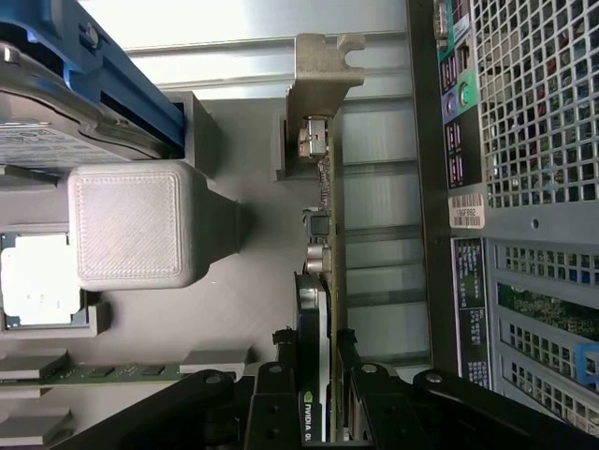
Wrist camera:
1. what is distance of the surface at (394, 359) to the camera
Maybe 22.9 centimeters.
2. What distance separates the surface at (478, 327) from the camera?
It's about 21.1 centimeters away.
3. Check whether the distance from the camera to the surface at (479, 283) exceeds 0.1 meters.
yes
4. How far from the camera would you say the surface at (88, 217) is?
Its depth is about 8.0 centimeters.
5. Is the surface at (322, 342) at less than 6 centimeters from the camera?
no
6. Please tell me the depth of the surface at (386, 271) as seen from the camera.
Approximately 22.8 centimeters.
